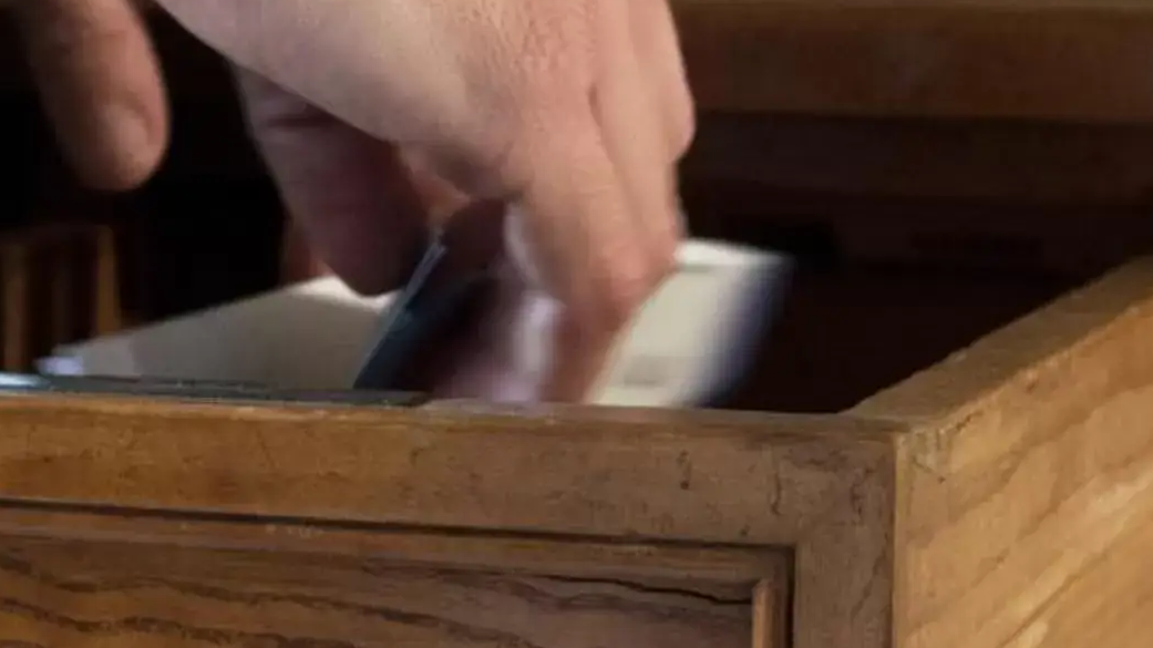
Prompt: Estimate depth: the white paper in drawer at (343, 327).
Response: About 1.072 m.

